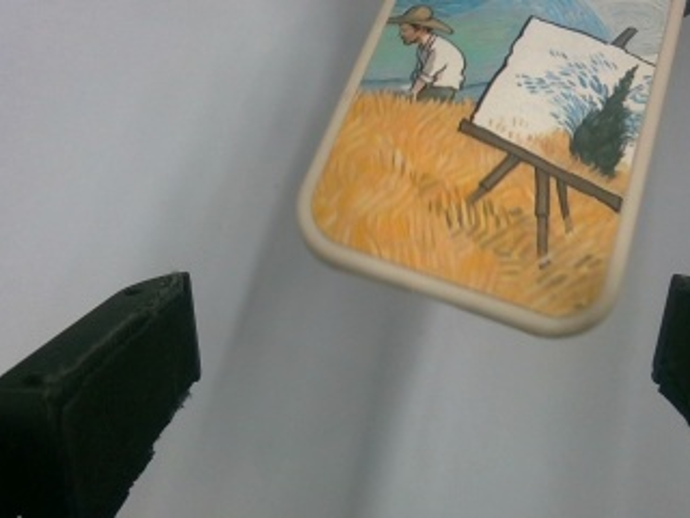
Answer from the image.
(1) Depth to the surface at (682,184), please. I need it in mm.
Solution: 225
(2) From where this photo was taken, how far away is the case at (488,162), in mm?
Solution: 113
(3) Would you say the surface at (216,374) sits under 100 mm away from the camera? (Y/N)
Solution: N.
(4) What's the camera's distance to the surface at (505,167), in mm?
Solution: 112
(5) Tell me how far into the scene the surface at (432,346) sits, measured from the camera. I need it in mm.
Solution: 216
(6) please estimate depth for the surface at (594,482)
I need it in mm.
Solution: 192
(7) How much distance separates the camera from the surface at (158,260), in mm?
Solution: 244
